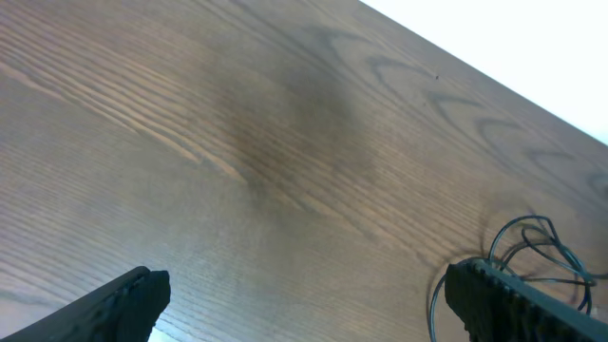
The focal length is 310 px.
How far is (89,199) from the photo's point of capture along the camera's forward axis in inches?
12.67

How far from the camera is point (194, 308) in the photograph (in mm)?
324

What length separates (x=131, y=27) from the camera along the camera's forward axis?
1.243 feet

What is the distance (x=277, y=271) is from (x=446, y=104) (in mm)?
363

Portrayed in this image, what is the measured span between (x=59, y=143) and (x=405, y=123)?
17.04 inches

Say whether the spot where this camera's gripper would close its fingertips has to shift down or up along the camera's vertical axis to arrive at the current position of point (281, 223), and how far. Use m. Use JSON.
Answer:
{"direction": "down", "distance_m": 0.029}

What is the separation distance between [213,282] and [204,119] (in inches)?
7.51

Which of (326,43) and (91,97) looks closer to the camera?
(91,97)

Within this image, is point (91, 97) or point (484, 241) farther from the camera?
point (484, 241)

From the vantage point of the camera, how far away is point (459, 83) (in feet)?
1.655

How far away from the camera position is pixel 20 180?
0.309 m

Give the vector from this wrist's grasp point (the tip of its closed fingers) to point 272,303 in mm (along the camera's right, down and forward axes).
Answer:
(-38, 115, 251)

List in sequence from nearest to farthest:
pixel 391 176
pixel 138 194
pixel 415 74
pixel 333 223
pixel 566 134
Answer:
pixel 138 194 < pixel 333 223 < pixel 391 176 < pixel 415 74 < pixel 566 134

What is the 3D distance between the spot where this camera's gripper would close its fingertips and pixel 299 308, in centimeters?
28.6

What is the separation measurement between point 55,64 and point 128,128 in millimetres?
109

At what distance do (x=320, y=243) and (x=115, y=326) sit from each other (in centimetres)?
31.9

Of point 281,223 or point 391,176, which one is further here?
point 391,176

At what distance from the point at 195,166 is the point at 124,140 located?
82 millimetres

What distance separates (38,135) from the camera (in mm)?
323

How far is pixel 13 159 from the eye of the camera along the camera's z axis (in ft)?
1.024

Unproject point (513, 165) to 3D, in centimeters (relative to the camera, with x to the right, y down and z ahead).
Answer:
(33.4, -0.9, 49.4)

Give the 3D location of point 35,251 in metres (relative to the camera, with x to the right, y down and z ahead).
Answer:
(-0.265, 0.078, 0.299)

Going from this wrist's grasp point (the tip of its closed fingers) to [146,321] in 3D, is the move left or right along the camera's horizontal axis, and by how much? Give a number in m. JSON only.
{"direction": "left", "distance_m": 0.043}

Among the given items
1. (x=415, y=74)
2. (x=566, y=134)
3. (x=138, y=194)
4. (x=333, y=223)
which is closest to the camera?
(x=138, y=194)

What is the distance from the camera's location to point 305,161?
399 millimetres

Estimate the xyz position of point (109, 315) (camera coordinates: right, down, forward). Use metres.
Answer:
(-0.043, 0.032, 0.067)

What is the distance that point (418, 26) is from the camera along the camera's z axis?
0.496m
